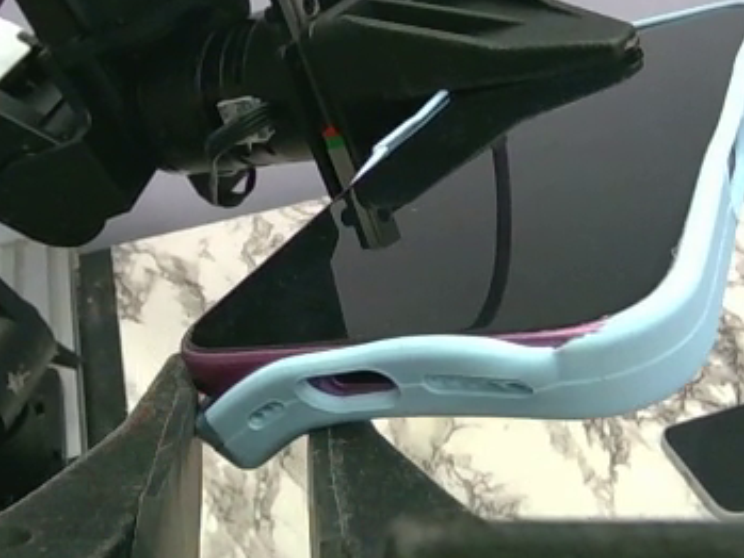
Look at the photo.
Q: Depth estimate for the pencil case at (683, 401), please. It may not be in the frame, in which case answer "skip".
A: skip
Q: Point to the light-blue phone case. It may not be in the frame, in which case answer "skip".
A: (634, 360)
